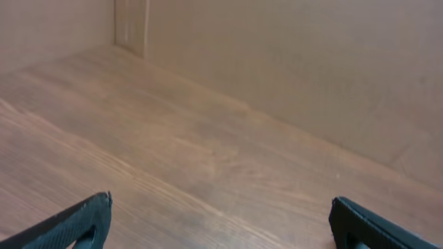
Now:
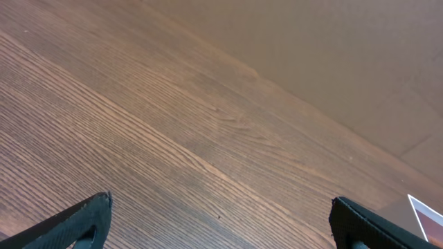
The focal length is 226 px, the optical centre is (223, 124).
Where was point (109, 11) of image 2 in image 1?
[116, 76]
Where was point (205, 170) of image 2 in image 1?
[205, 210]
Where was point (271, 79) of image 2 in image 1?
[261, 110]
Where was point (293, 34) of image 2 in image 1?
[273, 72]
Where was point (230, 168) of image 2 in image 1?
[226, 205]
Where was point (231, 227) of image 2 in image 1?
out of view
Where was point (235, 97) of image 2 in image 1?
[228, 136]
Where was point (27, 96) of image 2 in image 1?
[66, 171]
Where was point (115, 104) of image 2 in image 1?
[130, 165]
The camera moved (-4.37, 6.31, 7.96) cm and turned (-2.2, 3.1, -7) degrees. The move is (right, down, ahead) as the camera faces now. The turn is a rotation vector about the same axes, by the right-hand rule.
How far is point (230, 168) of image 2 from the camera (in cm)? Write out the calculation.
Same point in image 1: (226, 205)
Lens distortion: small
Corrected for the turn = (226, 205) rotated by (2.2, -3.1, 7) degrees = (205, 195)
Disparity in y = 195 - 168 = 27 px
Pixels from centre = 195 - 124 = 71 px
Depth = (focal length · move down - pixels from centre · move ahead) / disparity = (226 · 6.31 - 71 · 7.96) / 27 = (1426.06 - 565.16) / 27 = 860.9 / 27 = 31.9 cm
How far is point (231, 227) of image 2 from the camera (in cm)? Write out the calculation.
Same point in image 1: out of view, so can't triangulate
Depth ≈ 25.7 cm
